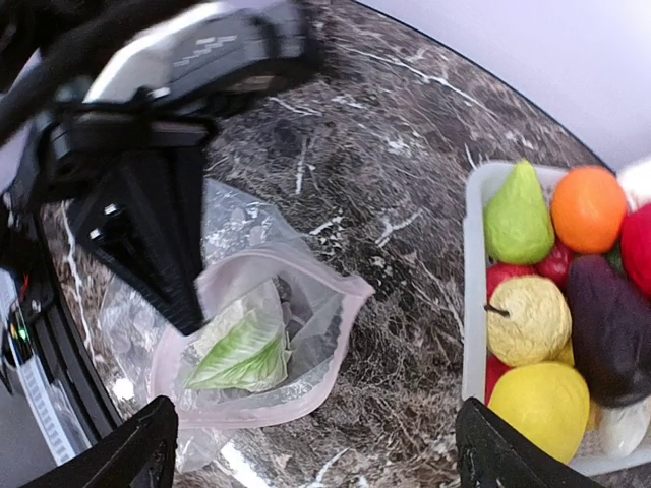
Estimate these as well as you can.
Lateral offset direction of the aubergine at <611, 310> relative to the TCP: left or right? For the aubergine at <611, 310>, it's right.
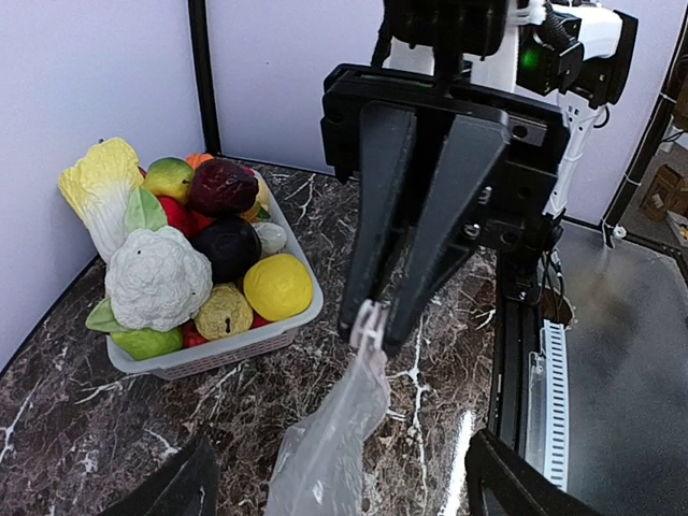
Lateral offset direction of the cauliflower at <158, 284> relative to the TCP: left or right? For the cauliflower at <158, 284>, it's left.
